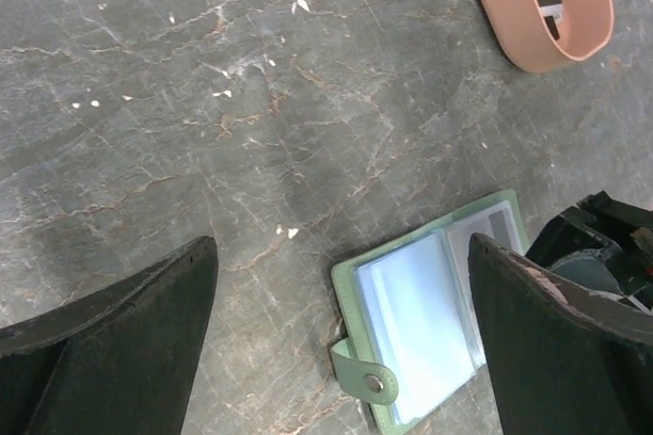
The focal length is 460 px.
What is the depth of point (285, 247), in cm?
24.2
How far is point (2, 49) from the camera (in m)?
0.18
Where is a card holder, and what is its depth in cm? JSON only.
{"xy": [410, 354], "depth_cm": 25.7}
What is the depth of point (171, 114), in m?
0.22
